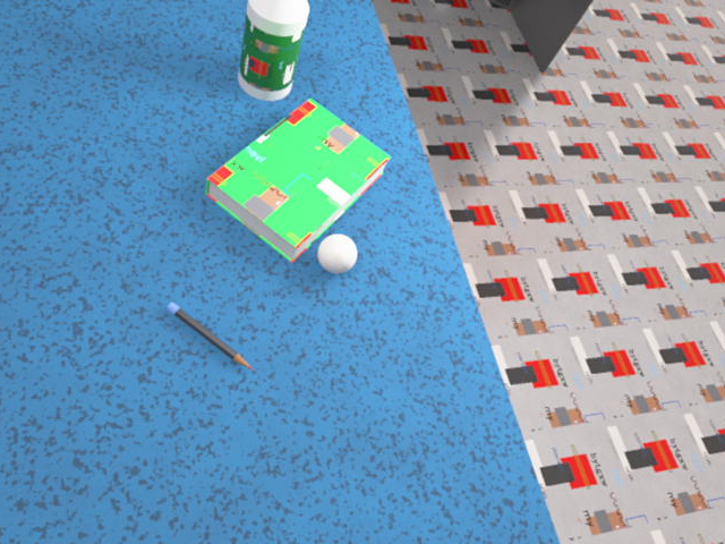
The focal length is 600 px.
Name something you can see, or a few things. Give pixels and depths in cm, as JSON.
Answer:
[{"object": "ball", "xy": [337, 254], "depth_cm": 58.9}, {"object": "pencil", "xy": [206, 334], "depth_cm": 53.9}, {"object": "book", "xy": [297, 178], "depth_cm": 63.3}]

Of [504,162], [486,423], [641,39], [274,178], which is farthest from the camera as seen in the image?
[641,39]

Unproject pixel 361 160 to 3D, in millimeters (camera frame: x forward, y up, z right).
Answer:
(672, 125, -1)

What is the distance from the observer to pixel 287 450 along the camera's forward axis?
0.516 m

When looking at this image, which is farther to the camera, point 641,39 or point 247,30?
point 641,39

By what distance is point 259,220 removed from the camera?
599 mm

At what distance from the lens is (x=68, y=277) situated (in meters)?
0.537

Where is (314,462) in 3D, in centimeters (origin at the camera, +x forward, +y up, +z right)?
(51.7, -16.6, -4.2)

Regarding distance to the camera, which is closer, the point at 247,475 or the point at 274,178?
the point at 247,475

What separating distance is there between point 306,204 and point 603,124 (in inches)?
67.13

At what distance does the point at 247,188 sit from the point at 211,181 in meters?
0.038

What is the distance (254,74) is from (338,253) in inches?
9.97

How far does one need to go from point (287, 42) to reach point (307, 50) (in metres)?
0.138

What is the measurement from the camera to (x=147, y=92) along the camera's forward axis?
2.207 feet

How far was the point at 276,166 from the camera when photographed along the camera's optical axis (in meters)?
0.634

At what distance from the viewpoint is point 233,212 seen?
619 millimetres

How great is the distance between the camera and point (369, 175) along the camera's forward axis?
0.664 metres

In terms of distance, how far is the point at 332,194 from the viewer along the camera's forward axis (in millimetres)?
636
